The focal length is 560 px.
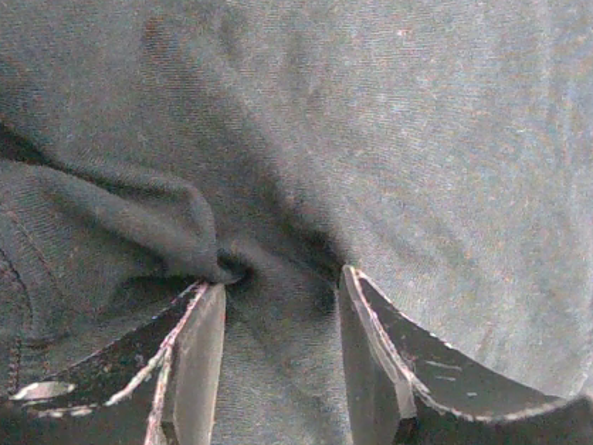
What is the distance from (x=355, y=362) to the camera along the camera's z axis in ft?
0.383

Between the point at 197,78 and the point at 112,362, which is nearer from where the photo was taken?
the point at 112,362

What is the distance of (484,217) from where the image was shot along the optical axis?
0.656 feet

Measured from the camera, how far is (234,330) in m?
0.159

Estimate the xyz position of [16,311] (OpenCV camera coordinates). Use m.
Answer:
(-0.062, 0.020, 0.121)

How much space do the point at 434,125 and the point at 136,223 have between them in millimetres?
99

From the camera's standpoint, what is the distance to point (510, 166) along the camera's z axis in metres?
0.201

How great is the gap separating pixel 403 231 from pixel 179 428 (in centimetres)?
11.1

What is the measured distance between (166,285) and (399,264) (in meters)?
0.079

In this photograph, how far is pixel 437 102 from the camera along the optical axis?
0.178 meters

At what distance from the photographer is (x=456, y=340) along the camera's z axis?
0.686 feet

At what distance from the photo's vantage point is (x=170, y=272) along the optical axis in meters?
0.141

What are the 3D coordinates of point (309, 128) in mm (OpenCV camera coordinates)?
(4, -27, 156)

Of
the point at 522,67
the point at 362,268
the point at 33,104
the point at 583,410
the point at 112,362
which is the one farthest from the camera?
the point at 522,67

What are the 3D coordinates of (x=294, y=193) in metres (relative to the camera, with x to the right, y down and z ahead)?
(-0.001, -0.008, 0.154)

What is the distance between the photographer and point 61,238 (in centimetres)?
12.7

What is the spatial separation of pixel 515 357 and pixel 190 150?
0.549 feet

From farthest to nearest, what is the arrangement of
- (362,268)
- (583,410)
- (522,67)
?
1. (522,67)
2. (362,268)
3. (583,410)

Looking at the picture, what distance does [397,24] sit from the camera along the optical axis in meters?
0.164

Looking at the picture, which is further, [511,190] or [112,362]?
[511,190]

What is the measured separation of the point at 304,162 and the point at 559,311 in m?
0.151

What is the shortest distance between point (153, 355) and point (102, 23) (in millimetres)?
77
